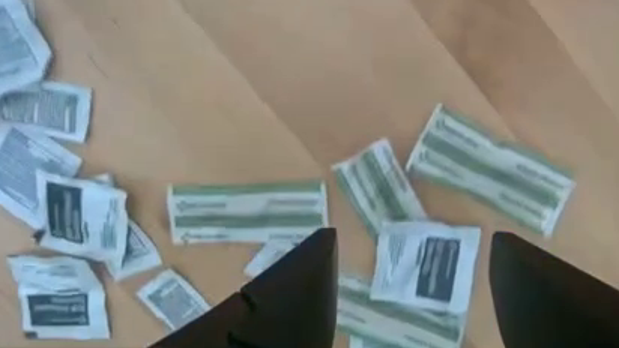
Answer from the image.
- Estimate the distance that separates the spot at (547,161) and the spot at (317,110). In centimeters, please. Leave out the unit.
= 12.6
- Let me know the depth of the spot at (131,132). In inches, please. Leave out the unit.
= 11.2
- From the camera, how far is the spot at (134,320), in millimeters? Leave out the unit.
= 303
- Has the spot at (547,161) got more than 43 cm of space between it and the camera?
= No.
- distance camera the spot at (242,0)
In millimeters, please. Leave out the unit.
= 262
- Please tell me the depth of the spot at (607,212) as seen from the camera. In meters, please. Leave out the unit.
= 0.245
